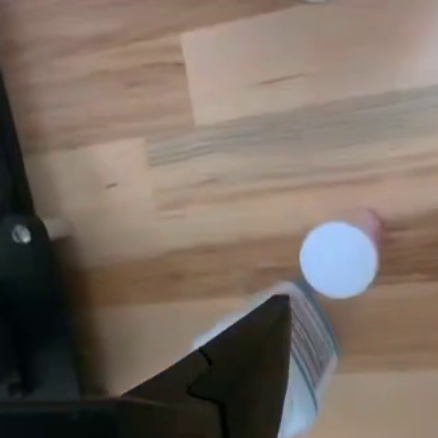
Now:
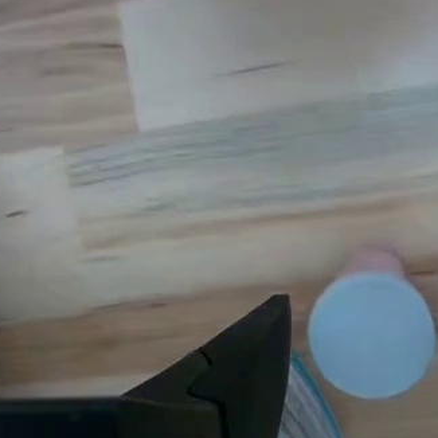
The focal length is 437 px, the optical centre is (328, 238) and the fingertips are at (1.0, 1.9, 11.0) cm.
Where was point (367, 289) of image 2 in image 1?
[335, 231]
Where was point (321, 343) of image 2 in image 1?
[308, 262]
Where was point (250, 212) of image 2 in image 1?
[275, 184]
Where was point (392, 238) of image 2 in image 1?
[375, 203]
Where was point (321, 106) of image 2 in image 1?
[332, 106]
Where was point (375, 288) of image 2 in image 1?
[340, 230]
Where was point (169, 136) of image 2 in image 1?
[218, 129]
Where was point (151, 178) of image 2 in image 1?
[204, 159]
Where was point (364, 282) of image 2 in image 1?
[333, 227]
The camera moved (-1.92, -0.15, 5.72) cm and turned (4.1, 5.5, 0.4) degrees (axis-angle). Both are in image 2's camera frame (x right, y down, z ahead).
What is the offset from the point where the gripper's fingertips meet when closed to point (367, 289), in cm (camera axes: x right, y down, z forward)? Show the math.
In image 1: (335, 231)
Lens distortion: small
Without the rotation = (335, 231) rotated by (-4.1, -5.5, -0.4) degrees = (293, 262)
Shift in x = 293 - 367 = -74 px
Pixels from centre = 293 - 328 = -35 px
Depth = (focal length * move right - pixels from centre * move ahead) / shift = (437 * (-1.92) - (-35) * 5.72) / (-74) = (-839.04 - (-200.2)) / (-74) = -638.84 / (-74) = 8.6 cm
Right of the camera = (x - centre x) * depth / focal length = (367 - 328) * 8.6 / 437 = 0.8 cm
Down from the camera = (y - centre y) * depth / focal length = (289 - 238) * 8.6 / 437 = 1.0 cm
Offset = (right, down, depth) - fingertips = (0.8, 1.0, 8.6) - (1.0, 1.9, 11.0) = (-0.2, -0.9, -2.4) cm
Between the fingers? maybe
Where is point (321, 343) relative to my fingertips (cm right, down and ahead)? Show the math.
In image 1: (308, 262)
Lens distortion: small
Without the rotation = (308, 262) rotated by (-4.1, -5.5, -0.4) degrees = (266, 294)
Shift in x = 266 - 321 = -55 px
Pixels from centre = 266 - 328 = -62 px
Depth = (focal length * move right - pixels from centre * move ahead) / shift = (437 * (-1.92) - (-62) * 5.72) / (-55) = (-839.04 - (-354.64)) / (-55) = -484.4 / (-55) = 8.8 cm
Right of the camera = (x - centre x) * depth / focal length = (321 - 328) * 8.8 / 437 = -0.1 cm
Down from the camera = (y - centre y) * depth / focal length = (343 - 238) * 8.8 / 437 = 2.1 cm
Offset = (right, down, depth) - fingertips = (-0.1, 2.1, 8.8) - (1.0, 1.9, 11.0) = (-1.1, 0.2, -2.2) cm
Between the fingers? yes
